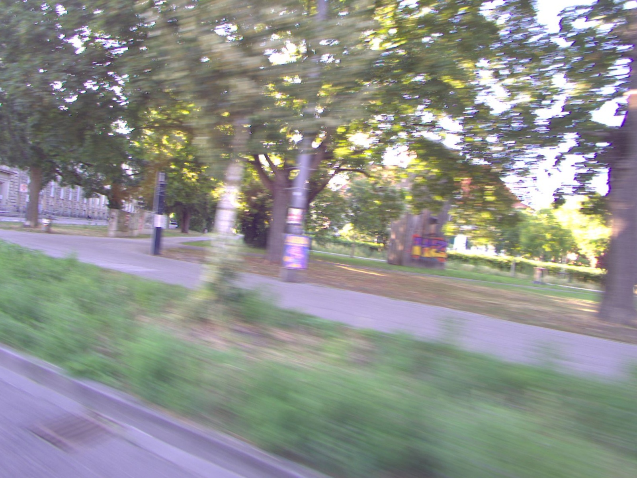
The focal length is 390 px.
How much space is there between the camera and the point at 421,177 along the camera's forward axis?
58.0ft

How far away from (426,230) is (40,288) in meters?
24.6

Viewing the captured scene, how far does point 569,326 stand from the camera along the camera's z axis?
862cm

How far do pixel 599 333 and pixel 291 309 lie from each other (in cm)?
628

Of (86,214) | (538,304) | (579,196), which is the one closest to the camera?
(538,304)

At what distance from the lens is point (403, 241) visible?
27.3 meters

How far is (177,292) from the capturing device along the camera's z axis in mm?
6574

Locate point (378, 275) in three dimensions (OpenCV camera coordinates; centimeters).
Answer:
(258, 153, 1714)

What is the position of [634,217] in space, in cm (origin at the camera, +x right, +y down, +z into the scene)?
(679, -45, 887)

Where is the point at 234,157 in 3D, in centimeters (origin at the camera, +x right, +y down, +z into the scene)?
(-113, -105, 526)

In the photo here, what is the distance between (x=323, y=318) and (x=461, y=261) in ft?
130

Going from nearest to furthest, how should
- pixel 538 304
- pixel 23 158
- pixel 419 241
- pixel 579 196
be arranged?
pixel 538 304 → pixel 579 196 → pixel 23 158 → pixel 419 241

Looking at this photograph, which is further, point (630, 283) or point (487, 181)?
point (487, 181)

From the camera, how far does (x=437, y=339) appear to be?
6177mm

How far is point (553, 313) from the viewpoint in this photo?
1001 centimetres

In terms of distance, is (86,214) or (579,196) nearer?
(579,196)

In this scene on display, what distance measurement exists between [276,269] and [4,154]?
1462 centimetres

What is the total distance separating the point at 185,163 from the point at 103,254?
23.3 ft

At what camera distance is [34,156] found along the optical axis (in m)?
17.7

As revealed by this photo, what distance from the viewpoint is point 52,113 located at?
40.4ft

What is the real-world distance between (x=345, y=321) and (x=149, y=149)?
17.3m

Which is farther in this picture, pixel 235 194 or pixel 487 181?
pixel 487 181

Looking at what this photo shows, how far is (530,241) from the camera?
2763cm
